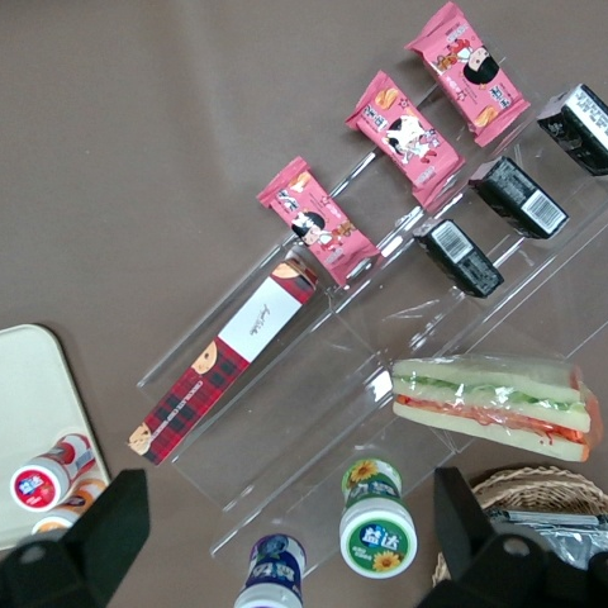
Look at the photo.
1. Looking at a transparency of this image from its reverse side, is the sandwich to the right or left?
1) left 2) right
1
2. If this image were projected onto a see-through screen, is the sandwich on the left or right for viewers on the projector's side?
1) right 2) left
1
